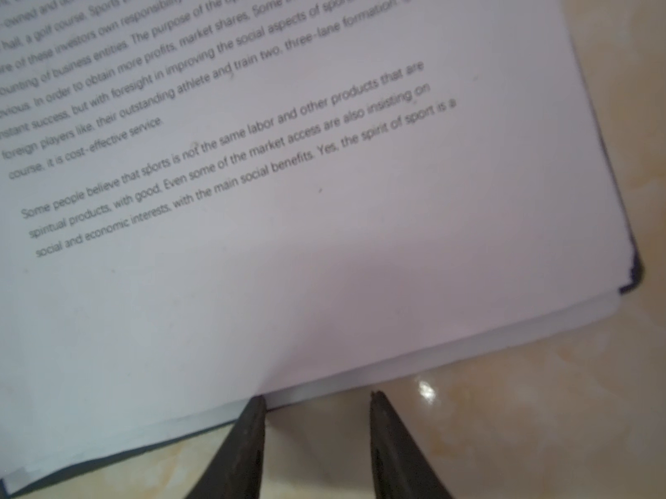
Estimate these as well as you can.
A string stretched from the spot at (x=416, y=272) to the spot at (x=388, y=60) would measure 0.06 meters.
The distance between the lens and the spot at (x=545, y=260) is 0.09 meters.
Measured from the camera, the spot at (x=488, y=159) is 0.09 meters away.
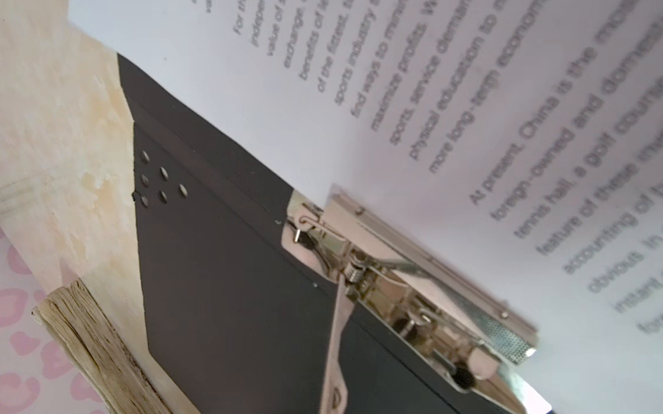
A string stretched from the spot at (x=218, y=406) to the spot at (x=548, y=154) would measure 0.28 meters.
The distance between the lens and the spot at (x=20, y=367) is 0.55 meters.
Measured from the camera, the spot at (x=287, y=54) is 0.11 meters away.
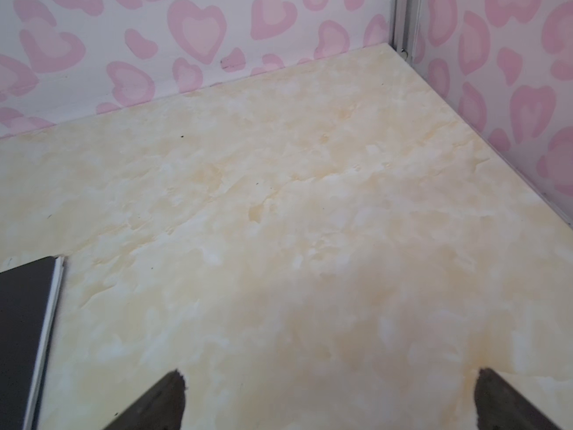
A string stretched from the spot at (x=443, y=406) to the spot at (x=39, y=148) would measure 0.50 meters.
The distance between the lens and the spot at (x=22, y=165) is 0.39 meters.
Measured from the camera, the spot at (x=39, y=148) is 0.41 meters away.
